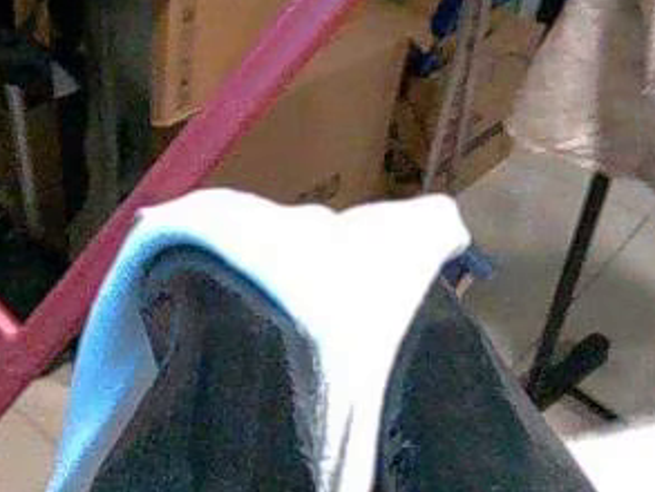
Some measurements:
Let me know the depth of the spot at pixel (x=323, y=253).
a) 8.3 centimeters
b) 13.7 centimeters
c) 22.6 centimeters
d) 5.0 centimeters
a
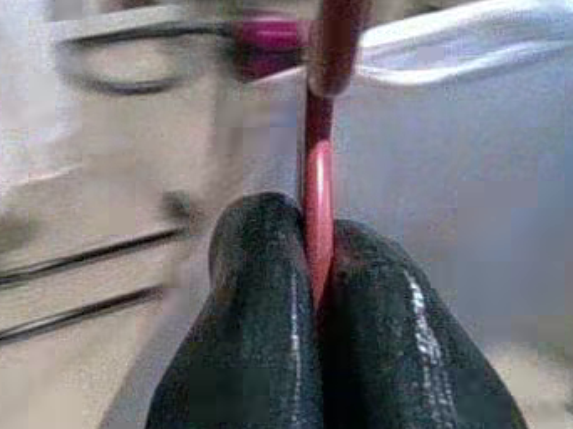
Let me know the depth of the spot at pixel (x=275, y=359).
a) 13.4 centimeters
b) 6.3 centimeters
b
